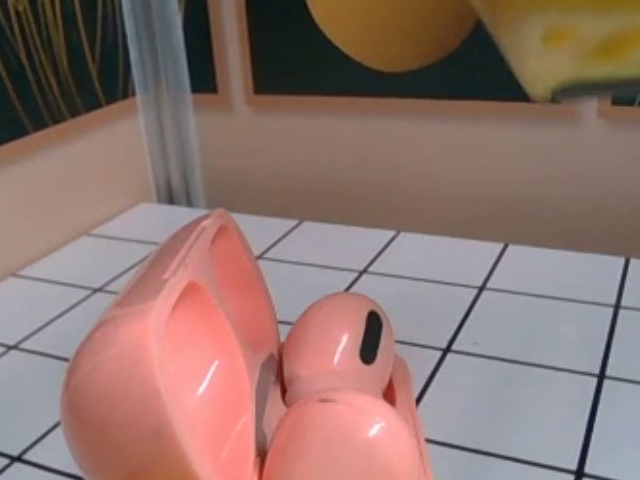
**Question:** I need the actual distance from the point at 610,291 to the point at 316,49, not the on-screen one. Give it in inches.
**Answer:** roughly 14.3 in

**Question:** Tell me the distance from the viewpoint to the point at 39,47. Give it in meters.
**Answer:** Roughly 0.691 m from the viewpoint.

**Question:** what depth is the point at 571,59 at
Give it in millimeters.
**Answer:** 95 mm.

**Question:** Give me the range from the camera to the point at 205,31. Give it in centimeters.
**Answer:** 80.6 cm.

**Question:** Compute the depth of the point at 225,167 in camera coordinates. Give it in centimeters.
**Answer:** That's 85.5 cm.

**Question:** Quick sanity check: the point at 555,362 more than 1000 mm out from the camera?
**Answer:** no

